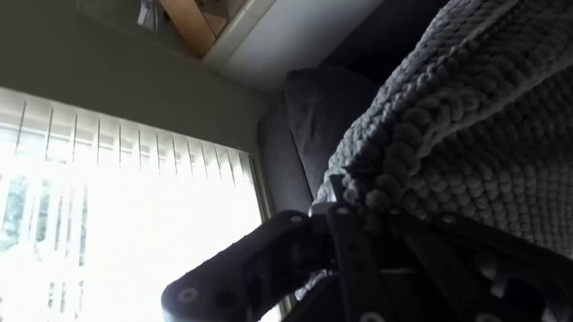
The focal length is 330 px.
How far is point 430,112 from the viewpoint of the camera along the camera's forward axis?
0.436ft

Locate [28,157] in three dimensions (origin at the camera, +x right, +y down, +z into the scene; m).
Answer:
(-0.484, -0.009, 0.611)

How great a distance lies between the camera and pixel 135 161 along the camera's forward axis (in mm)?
761

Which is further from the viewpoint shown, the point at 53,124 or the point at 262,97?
the point at 262,97

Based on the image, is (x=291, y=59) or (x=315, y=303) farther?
(x=291, y=59)

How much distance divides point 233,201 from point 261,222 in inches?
4.10

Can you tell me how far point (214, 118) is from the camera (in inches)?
38.36

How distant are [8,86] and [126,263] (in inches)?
15.88

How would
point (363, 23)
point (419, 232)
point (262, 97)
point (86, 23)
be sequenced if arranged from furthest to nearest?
1. point (262, 97)
2. point (363, 23)
3. point (86, 23)
4. point (419, 232)

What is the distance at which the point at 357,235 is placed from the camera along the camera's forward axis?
0.104 meters

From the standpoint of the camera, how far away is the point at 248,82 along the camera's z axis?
1.161m

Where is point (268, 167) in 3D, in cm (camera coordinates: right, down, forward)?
(-6.1, 1.8, 99.8)

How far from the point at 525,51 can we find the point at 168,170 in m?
0.787

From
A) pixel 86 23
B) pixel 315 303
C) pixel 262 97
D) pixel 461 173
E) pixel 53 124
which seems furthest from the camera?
pixel 262 97

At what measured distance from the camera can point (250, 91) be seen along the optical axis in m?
1.173

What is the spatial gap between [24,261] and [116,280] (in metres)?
0.146

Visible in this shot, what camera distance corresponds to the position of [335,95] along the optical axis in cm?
85.6

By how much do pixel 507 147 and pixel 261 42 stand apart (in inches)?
38.24

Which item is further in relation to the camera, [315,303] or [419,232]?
[419,232]

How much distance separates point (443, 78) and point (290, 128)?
80.2 cm

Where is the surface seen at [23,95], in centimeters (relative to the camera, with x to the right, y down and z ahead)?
(-51.2, -12.8, 63.6)

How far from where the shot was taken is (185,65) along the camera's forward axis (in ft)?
3.290

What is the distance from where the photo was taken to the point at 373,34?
37.43 inches
